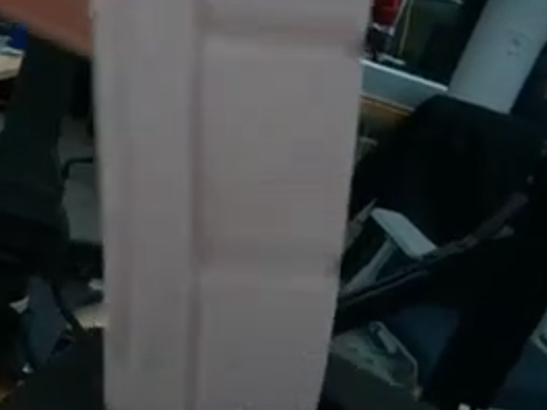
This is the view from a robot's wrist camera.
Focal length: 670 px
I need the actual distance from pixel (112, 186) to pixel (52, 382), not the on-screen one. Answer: 2.8 cm.
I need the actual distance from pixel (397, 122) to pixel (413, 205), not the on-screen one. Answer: 36.4 cm.
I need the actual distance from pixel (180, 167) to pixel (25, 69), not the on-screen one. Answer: 44.4 cm.
